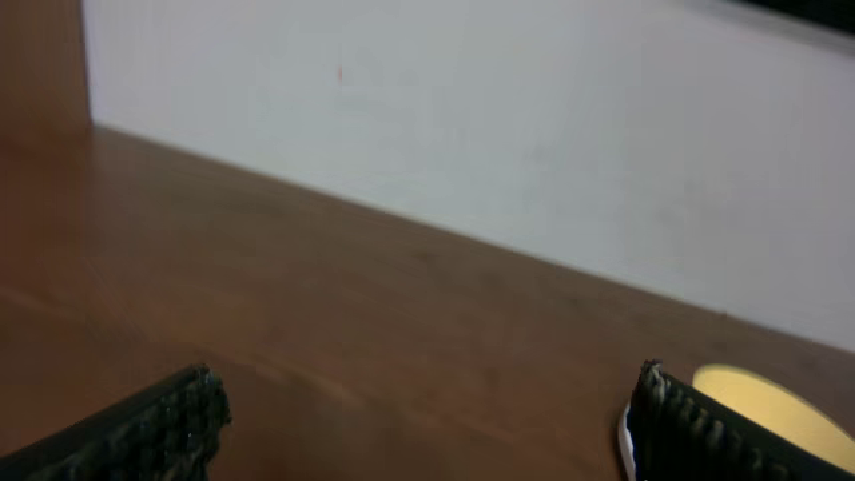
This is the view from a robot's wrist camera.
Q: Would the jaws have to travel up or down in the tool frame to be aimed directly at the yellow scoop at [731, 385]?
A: You'd move down.
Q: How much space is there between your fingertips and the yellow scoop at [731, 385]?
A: About 34.2 cm from the yellow scoop at [731, 385].
